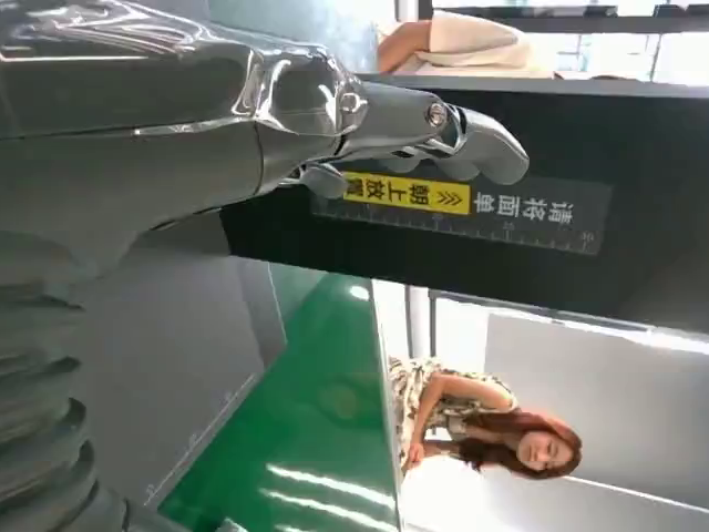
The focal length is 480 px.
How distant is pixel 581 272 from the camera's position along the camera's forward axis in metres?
0.299

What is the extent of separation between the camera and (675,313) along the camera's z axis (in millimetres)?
286

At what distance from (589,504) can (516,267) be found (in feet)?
10.775

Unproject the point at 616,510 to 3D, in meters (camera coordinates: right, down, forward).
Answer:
(1.664, 1.557, 2.823)

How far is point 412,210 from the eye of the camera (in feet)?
1.084

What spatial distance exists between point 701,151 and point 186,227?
0.353 meters

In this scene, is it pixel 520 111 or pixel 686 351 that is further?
pixel 686 351

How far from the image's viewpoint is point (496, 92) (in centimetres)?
26.4

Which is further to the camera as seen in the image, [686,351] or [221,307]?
[686,351]

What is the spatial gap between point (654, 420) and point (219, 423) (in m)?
2.917

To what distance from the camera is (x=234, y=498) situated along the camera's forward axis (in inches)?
20.02

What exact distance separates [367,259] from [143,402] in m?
0.199

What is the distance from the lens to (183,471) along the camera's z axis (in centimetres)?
42.0

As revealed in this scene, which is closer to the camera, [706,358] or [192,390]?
[192,390]

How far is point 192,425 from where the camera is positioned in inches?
16.68

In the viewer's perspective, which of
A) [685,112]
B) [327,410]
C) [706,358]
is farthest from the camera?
[706,358]

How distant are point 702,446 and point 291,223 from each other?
3.145 meters

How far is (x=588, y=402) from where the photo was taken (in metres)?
2.700

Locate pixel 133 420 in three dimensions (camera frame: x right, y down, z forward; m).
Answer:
(-0.160, 0.113, 0.364)

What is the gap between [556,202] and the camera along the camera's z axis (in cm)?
28.1

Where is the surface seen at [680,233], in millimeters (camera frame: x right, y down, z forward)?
(191, -19, 258)

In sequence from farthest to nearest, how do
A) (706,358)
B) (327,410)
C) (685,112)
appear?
(706,358) > (327,410) > (685,112)

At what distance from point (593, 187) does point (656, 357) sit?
2.709 meters
